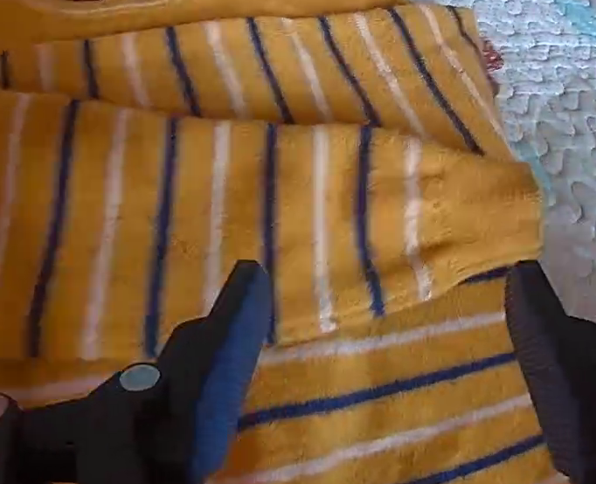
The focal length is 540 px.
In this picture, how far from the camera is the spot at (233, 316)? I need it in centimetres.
10.0 cm
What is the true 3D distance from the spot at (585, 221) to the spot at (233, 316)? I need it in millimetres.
246 mm
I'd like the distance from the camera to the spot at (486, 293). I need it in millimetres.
231 mm
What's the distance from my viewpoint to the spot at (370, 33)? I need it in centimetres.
27.4 cm
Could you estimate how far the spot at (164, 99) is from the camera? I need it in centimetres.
22.7 cm
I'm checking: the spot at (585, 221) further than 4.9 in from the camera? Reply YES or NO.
YES
